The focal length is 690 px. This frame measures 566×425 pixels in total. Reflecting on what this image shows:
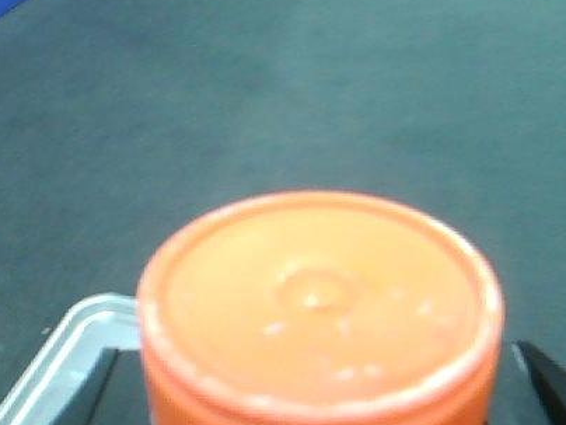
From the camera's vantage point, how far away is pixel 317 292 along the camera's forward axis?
8.0 cm

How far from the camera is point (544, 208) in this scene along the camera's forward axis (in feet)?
1.45

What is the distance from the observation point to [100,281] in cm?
39.9

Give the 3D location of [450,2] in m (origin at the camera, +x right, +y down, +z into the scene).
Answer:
(0.169, -0.212, 0.696)

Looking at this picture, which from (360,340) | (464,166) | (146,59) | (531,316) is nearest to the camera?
(360,340)

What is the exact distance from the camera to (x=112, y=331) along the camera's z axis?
36.5 centimetres

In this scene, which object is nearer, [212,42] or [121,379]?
[121,379]

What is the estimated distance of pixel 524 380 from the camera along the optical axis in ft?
0.28

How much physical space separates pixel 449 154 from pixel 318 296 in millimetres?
430

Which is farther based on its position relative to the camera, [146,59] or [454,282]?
[146,59]

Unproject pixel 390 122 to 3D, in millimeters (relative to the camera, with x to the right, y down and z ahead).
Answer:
(81, -68, 525)

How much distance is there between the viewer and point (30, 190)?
0.47 metres

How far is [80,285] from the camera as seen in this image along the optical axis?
39.6 centimetres

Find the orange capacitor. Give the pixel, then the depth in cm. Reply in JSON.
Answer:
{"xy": [320, 352], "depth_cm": 7.2}

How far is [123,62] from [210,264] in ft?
1.81

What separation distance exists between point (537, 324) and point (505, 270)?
4.2 centimetres

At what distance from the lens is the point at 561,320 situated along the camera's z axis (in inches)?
14.52
